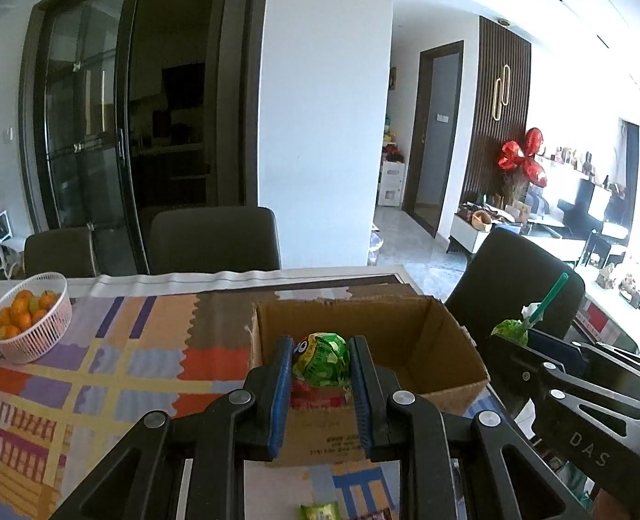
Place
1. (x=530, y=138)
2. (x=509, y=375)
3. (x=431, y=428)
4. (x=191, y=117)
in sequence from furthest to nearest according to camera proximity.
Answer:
(x=191, y=117) > (x=530, y=138) > (x=509, y=375) > (x=431, y=428)

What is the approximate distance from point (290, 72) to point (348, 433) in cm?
130.9

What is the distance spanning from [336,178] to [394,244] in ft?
4.623

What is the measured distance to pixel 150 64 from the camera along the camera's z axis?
7.651ft

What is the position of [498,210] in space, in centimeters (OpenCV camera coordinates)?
(154.0, -44.2, 209.2)

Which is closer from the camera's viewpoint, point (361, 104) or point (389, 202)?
point (361, 104)

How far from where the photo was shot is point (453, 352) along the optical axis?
0.299m

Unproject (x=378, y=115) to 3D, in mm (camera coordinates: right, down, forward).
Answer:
(276, -693, 1222)

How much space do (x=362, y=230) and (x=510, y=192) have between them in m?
1.758

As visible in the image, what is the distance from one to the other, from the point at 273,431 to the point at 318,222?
139.9 centimetres

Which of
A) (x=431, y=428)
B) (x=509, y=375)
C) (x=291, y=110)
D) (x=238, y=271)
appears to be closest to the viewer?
(x=431, y=428)

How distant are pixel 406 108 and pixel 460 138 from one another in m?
1.324

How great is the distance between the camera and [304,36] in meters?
0.986

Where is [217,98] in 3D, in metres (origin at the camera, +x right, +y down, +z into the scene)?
(-0.527, -0.840, 1.243)

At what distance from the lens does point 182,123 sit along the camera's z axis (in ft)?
9.325

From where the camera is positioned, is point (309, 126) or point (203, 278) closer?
point (203, 278)

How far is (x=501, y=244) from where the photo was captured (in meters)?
0.713

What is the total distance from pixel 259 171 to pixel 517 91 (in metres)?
2.417

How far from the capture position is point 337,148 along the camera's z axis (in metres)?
1.277

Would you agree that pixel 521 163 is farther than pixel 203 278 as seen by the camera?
Yes

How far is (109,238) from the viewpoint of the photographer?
1.420 metres

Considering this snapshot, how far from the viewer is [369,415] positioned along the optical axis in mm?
72

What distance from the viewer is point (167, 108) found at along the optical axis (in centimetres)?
271.2
